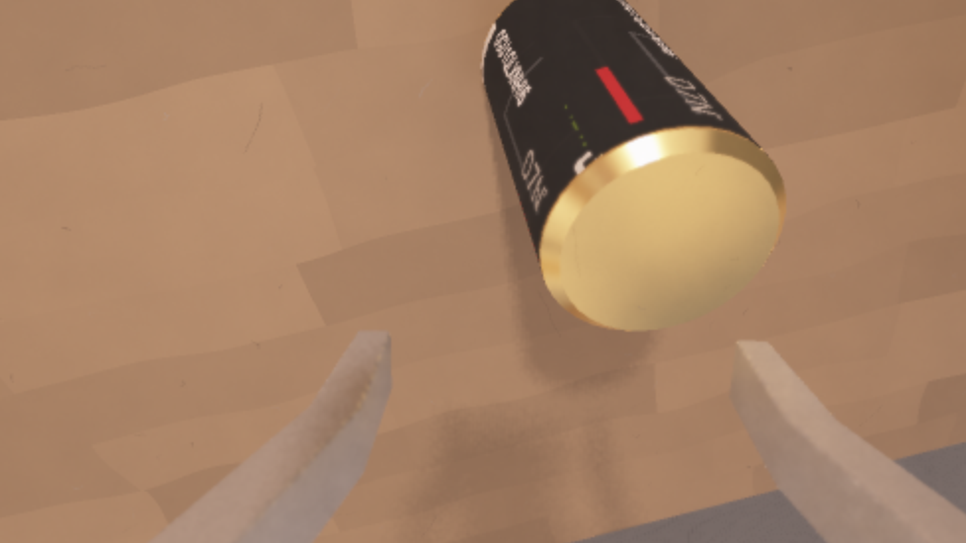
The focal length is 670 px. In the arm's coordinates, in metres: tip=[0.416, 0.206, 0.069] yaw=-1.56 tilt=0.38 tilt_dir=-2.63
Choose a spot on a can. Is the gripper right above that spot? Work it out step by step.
Can: at (625, 162)
Where the gripper would land: (466, 41)
Error right in the picture ≈ 0.024 m
Error up in the picture ≈ 0.018 m, ignoring height (the point only appears below the landing spot because of the viewpoint)
Picture right, in the arm's axes = (cos(yaw), sin(yaw)) = (cos(-1.56), sin(-1.56)) = (0.011, -1.000)
Picture up, in the arm's axes = (-sin(yaw), cos(yaw)) = (1.000, 0.011)
Move = error right * picture right + error up * picture up = 0.024 * (0.011, -1.000) + 0.018 * (1.000, 0.011) = (0.018, -0.024) m
New position = tip + move = (0.416, 0.206) + (0.018, -0.024) = (0.434, 0.182) m
Length of the move = sqrt(0.018^2 + (-0.024)^2) = 0.030 m
Lined up (within 0.02 m)? 0.030 >= 0.02, so no
